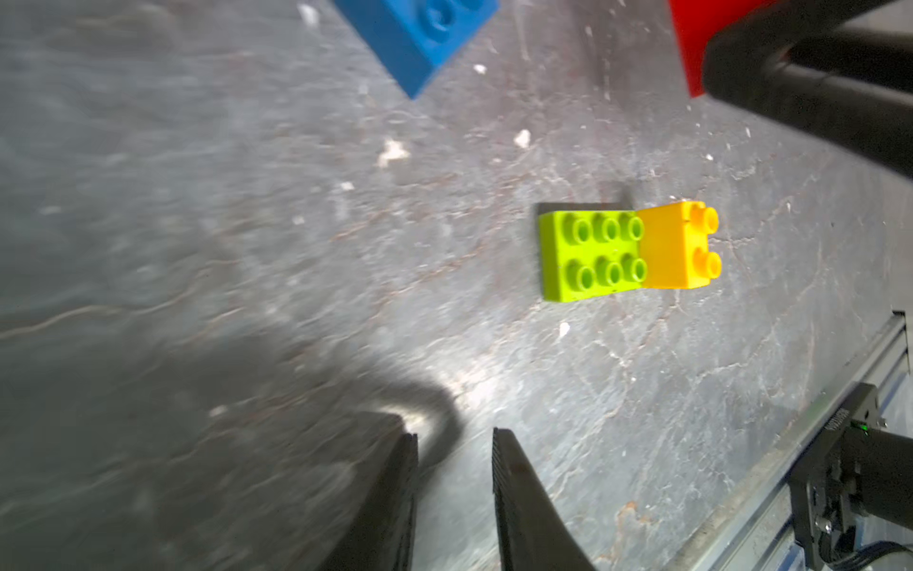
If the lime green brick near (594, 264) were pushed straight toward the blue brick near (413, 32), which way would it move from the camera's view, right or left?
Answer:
Left.
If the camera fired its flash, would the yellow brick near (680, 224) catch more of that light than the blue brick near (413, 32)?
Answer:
No.
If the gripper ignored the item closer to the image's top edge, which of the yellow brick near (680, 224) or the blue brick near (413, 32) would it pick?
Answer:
The yellow brick.
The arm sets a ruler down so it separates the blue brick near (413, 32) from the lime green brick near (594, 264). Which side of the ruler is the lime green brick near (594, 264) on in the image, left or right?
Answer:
Right.
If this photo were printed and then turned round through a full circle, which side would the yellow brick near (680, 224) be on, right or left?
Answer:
Right.
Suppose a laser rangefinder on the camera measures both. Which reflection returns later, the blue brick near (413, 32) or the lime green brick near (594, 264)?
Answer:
The lime green brick.
